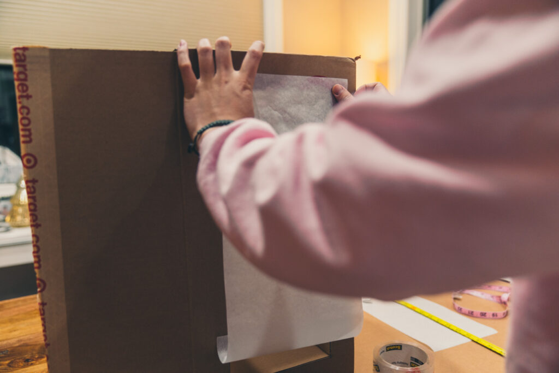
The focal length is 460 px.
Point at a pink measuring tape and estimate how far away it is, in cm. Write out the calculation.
Location: (484, 296)
Endpoints: (452, 302), (508, 300)
Apparent span = √((508 − 452)² + (302 − 300)²) = 56 px
True span ≈ 12.5 cm
Depth = focal length × true span / apparent span = 460 × 12.5 / 56 = 102.7 cm
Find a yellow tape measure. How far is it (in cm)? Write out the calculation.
Location: (455, 328)
Endpoints: (397, 300), (505, 354)
Apparent span = √((505 − 397)² + (354 − 300)²) = 121 px
True span ≈ 22.5 cm
Depth = focal length × true span / apparent span = 460 × 22.5 / 121 = 85.5 cm
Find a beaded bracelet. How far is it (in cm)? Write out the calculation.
Location: (201, 131)
Endpoints: (188, 149), (228, 119)
Apparent span = √((228 − 188)² + (149 − 119)²) = 50 px
True span ≈ 6.6 cm
Depth = focal length × true span / apparent span = 460 × 6.6 / 50 = 60.7 cm
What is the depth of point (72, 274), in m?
0.595
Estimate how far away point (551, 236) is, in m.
0.396
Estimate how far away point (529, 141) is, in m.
0.376
